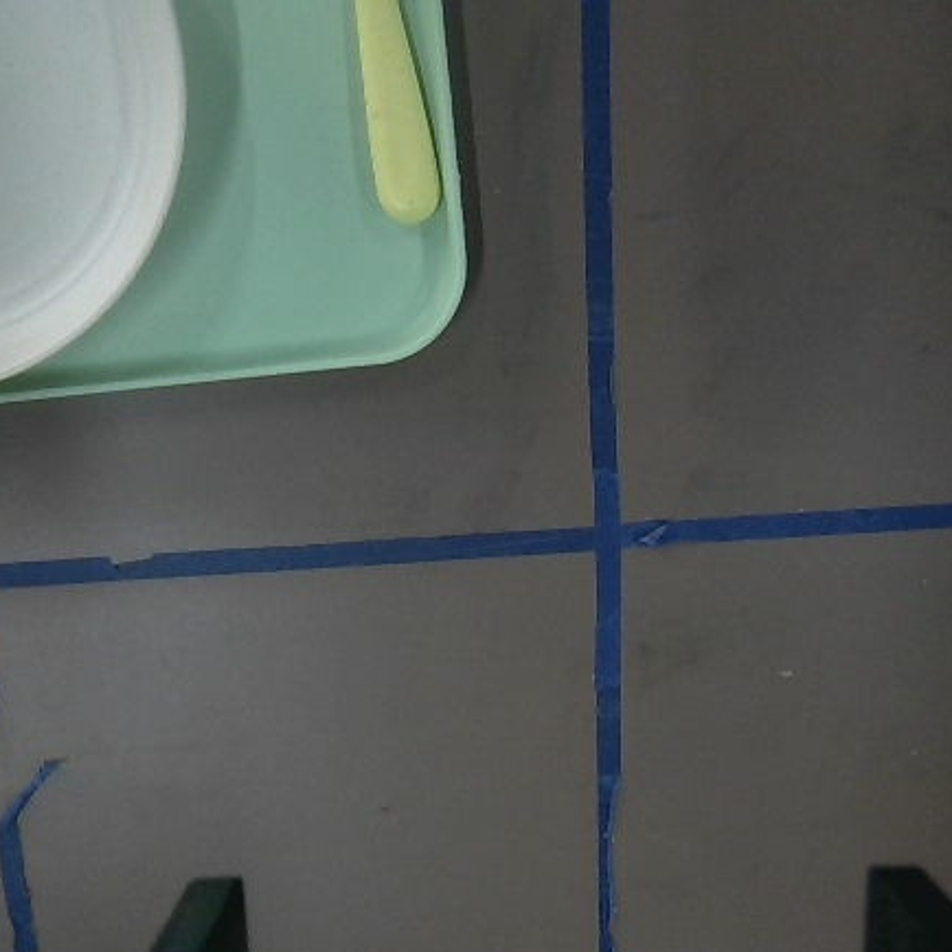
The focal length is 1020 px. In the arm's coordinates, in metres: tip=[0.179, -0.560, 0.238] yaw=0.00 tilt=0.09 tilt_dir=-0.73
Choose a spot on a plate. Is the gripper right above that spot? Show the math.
Plate: pixel (27, 115)
Where the gripper would land: (470, 580)
Gap right in the image: about -0.148 m
Gap up in the image: about 0.169 m
Image right, in the arm's axes = (cos(yaw), sin(yaw)) = (cos(0.00), sin(0.00)) = (1.000, 0.000)
Image up, in the arm's axes = (-sin(yaw), cos(yaw)) = (0.000, 1.000)
Move = gap right * image right + gap up * image up = -0.148 * (1.000, 0.000) + 0.169 * (0.000, 1.000) = (-0.148, 0.169) m
Target = tip + move = (0.179, -0.560) + (-0.148, 0.169) = (0.031, -0.391) m
Distance to move = sqrt((-0.148)^2 + 0.169^2) = 0.225 m
Lined up (within 0.02 m)? 0.225 >= 0.02, so no
